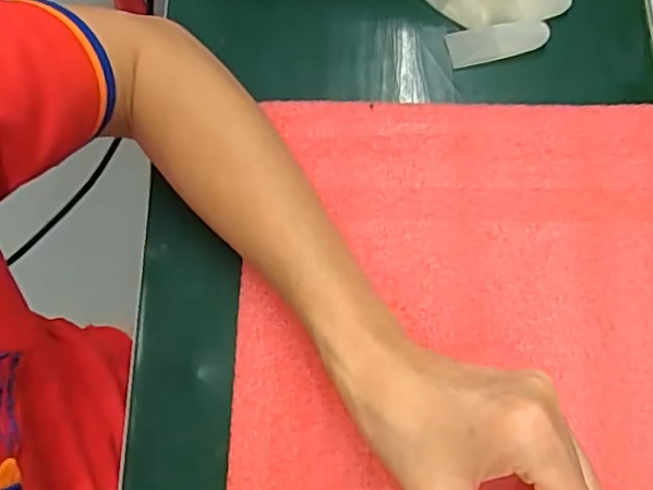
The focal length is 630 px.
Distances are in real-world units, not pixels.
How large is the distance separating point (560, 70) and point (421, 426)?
0.234 m

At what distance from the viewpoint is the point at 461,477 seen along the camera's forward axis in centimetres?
22.9

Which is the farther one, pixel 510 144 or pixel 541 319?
pixel 510 144

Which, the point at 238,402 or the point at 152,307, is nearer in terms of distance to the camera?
the point at 238,402

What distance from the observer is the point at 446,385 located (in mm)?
236

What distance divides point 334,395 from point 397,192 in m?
0.113

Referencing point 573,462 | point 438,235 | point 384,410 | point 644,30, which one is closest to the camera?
point 573,462

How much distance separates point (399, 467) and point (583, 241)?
0.159 m

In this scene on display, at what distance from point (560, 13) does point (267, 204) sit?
0.222 metres

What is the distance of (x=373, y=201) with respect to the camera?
0.338 metres

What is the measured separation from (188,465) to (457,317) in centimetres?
15.1

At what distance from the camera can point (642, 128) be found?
1.106 ft

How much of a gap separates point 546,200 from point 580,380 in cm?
9.5

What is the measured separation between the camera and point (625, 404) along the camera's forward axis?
0.291 metres

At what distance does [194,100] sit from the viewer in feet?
0.982

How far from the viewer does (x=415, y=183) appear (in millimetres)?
339

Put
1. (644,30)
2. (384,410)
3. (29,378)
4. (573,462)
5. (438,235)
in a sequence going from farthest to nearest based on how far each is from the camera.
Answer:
(644,30) → (438,235) → (29,378) → (384,410) → (573,462)

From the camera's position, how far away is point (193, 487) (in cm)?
29.9

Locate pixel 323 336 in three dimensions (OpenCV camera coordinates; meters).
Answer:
(-0.001, 0.039, 0.262)

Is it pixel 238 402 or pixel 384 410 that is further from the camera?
pixel 238 402

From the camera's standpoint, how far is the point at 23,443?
27.6 centimetres

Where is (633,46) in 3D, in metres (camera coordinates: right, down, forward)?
(0.182, -0.117, 0.366)

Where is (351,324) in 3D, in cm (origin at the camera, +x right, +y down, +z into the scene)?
(1.1, 3.4, 26.1)
